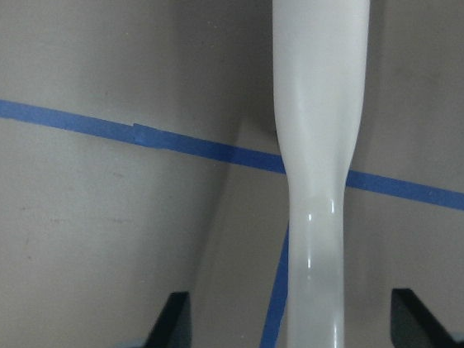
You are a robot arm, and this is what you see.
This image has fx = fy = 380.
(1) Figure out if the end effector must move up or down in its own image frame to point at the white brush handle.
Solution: Up.
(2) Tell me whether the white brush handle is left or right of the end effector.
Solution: Right.
